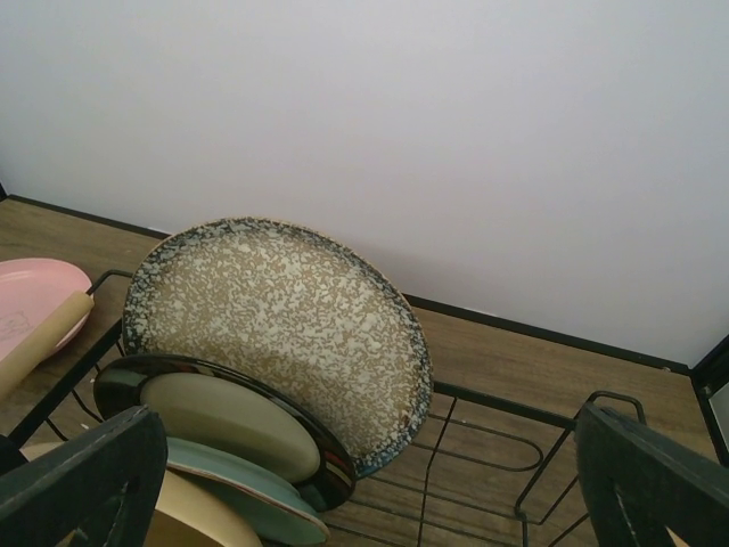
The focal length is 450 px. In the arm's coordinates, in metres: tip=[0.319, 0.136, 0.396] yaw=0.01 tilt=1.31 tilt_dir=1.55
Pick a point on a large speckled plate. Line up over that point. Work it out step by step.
Large speckled plate: at (262, 296)
Where the gripper would land: below the picture
Error right in the picture ≈ -0.070 m
Error up in the picture ≈ 0.214 m
Picture right, in the arm's axes = (cos(yaw), sin(yaw)) = (cos(0.01), sin(0.01)) = (1.000, 0.010)
Picture up, in the arm's axes = (-sin(yaw), cos(yaw)) = (-0.010, 1.000)
Move = error right × picture right + error up × picture up = -0.070 × (1.000, 0.010) + 0.214 × (-0.010, 1.000) = (-0.072, 0.213) m
New position = tip + move = (0.319, 0.136) + (-0.072, 0.213) = (0.247, 0.349) m
Distance to move = √((-0.072)² + 0.213²) = 0.225 m
Lined up before moving (within 0.02 m)? 0.225 ≥ 0.02, so no
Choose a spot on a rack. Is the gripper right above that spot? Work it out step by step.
Rack: at (107, 344)
Where the gripper would land: below the picture
Error right in the picture ≈ -0.203 m
Error up in the picture ≈ 0.198 m
Picture right, in the arm's axes = (cos(yaw), sin(yaw)) = (cos(0.01), sin(0.01)) = (1.000, 0.010)
Picture up, in the arm's axes = (-sin(yaw), cos(yaw)) = (-0.010, 1.000)
Move = error right × picture right + error up × picture up = -0.203 × (1.000, 0.010) + 0.198 × (-0.010, 1.000) = (-0.205, 0.196) m
New position = tip + move = (0.319, 0.136) + (-0.205, 0.196) = (0.114, 0.332) m
Distance to move = √((-0.205)² + 0.196²) = 0.284 m
Lined up (within 0.02 m)? 0.284 ≥ 0.02, so no
